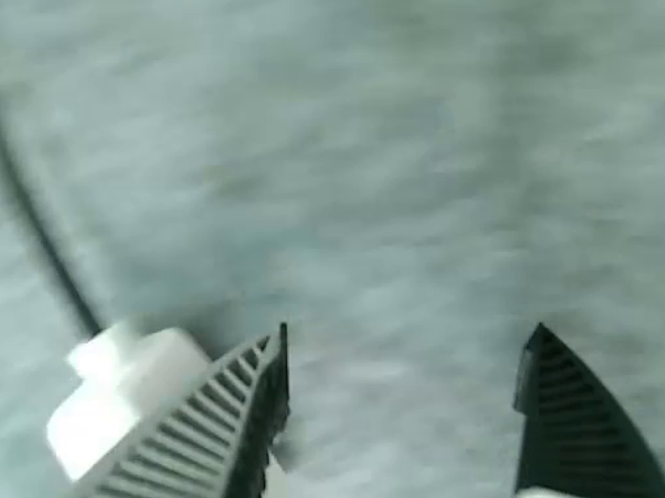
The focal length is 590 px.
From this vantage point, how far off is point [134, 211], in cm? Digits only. 11.9
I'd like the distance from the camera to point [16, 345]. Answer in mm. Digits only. 129
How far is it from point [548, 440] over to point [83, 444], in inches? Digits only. 3.4
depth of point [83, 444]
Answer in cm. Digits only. 11.8
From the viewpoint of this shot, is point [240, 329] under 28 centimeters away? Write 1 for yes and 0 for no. 1
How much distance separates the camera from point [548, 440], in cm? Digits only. 9.1
